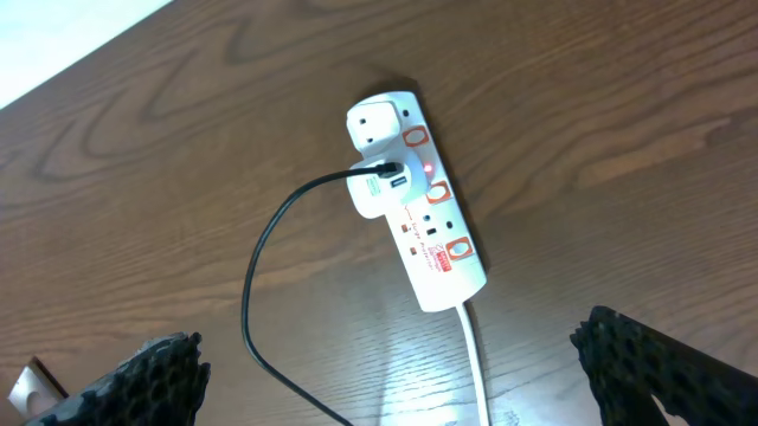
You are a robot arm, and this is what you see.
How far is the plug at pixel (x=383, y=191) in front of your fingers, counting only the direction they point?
23.4cm
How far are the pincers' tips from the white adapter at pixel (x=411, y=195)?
24.1cm
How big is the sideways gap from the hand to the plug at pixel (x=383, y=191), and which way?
right 0.5cm
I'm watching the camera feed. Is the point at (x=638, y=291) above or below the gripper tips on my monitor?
above
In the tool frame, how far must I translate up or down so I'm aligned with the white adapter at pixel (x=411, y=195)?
down 5.3cm
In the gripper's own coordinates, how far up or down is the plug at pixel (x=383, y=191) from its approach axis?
down 5.0cm
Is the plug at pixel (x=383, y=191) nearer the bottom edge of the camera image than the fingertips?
no
